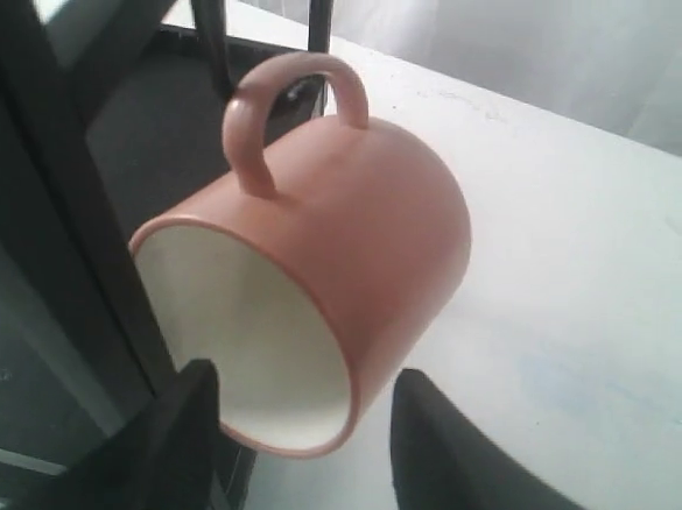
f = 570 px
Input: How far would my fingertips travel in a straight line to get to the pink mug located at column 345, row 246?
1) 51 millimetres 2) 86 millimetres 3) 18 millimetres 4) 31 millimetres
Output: 1) 51 millimetres
